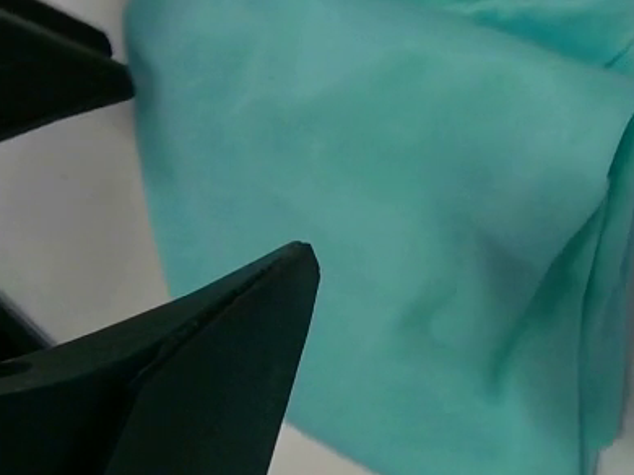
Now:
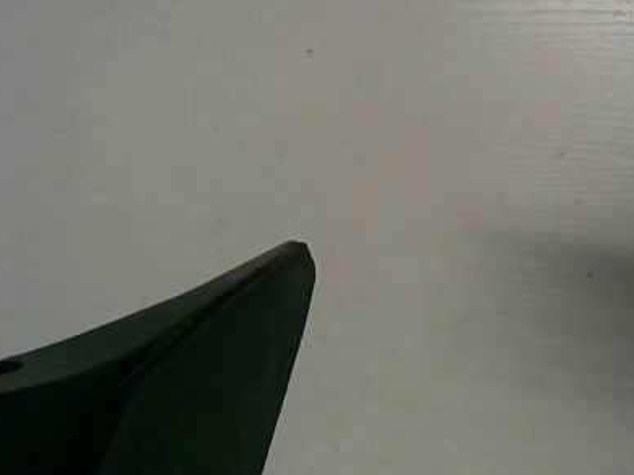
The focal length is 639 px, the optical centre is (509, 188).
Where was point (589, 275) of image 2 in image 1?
out of view
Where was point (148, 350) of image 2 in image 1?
on the gripper
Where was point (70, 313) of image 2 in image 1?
[128, 143]
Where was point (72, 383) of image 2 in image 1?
on the gripper
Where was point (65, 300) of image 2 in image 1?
[127, 128]
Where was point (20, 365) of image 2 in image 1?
on the gripper
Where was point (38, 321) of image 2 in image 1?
[93, 134]
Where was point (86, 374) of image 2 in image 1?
on the gripper
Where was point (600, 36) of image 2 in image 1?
out of view
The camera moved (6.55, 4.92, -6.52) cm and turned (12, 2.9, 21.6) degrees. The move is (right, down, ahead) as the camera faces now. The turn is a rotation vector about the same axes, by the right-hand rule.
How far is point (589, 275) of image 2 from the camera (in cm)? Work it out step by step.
Match in image 1: out of view, so can't triangulate
Depth ~ 27.1 cm
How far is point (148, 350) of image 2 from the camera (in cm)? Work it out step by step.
Match in image 1: it moves with the camera, so can't triangulate
Depth ~ 8.4 cm
